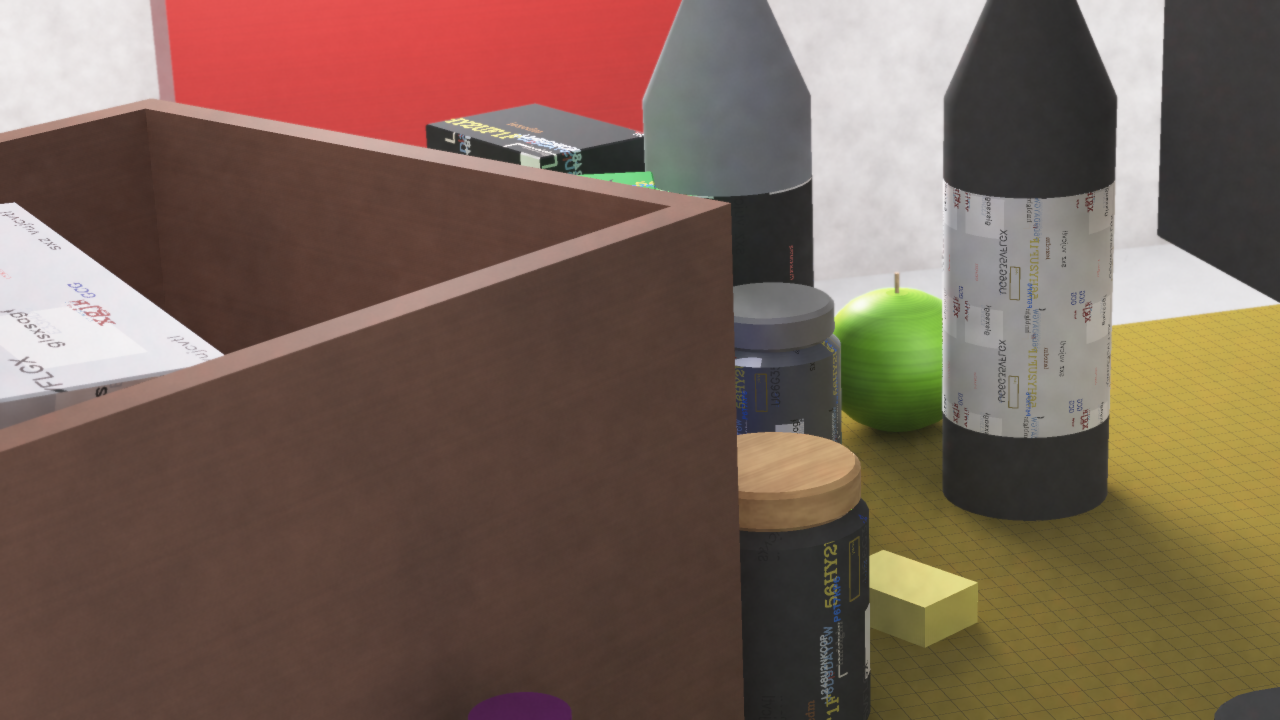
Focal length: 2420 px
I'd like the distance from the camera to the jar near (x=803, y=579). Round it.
Depth: 86 centimetres.
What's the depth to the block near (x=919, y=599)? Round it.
Around 97 centimetres.
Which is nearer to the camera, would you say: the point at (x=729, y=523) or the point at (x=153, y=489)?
The point at (x=153, y=489).
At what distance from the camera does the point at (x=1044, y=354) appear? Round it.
It's about 107 centimetres away.
